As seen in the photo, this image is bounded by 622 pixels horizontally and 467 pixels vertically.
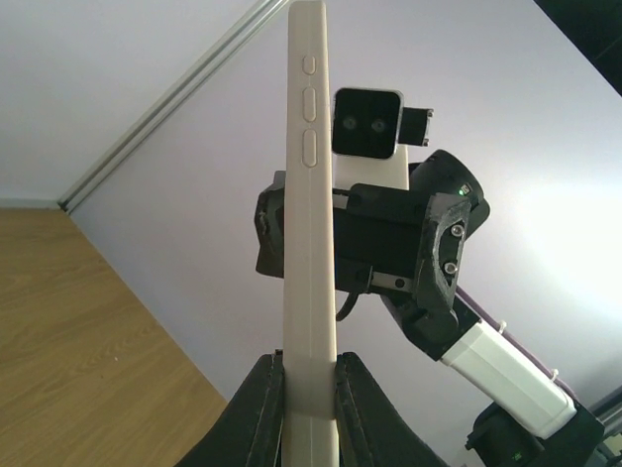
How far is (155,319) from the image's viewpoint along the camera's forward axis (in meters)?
0.744

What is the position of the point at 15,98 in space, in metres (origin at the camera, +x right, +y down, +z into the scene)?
(-0.398, -0.181, 0.515)

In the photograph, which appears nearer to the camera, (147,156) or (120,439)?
(120,439)

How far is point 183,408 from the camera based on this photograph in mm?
632

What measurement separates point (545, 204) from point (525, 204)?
0.037 metres

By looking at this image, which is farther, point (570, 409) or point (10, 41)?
point (10, 41)

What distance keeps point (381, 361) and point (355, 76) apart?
1.858ft

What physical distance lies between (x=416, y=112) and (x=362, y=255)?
94mm

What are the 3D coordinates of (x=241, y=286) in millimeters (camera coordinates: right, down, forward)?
(-142, 107, 790)

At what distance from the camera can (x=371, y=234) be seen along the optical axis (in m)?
0.243

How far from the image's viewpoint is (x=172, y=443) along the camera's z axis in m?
0.558

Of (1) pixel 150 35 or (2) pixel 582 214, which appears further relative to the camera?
(2) pixel 582 214

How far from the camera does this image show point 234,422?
60 millimetres

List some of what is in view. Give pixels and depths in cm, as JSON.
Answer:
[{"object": "cased phone", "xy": [309, 215], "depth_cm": 9.5}]

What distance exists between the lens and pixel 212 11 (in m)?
0.666

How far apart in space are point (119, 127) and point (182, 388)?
1.642 feet

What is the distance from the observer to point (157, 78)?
0.706 m

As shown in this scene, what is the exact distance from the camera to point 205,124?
78.1 centimetres
